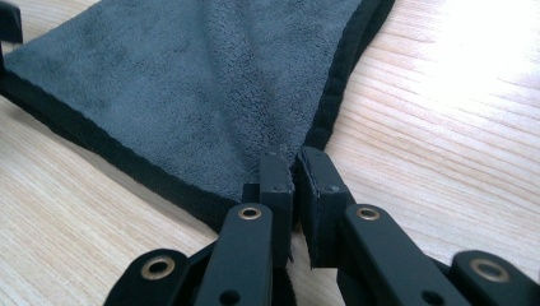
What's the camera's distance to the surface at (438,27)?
6.4 in.

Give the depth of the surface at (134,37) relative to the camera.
7.1 in.

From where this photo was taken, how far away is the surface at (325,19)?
6.4 in.

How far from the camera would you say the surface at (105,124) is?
5.2 in.

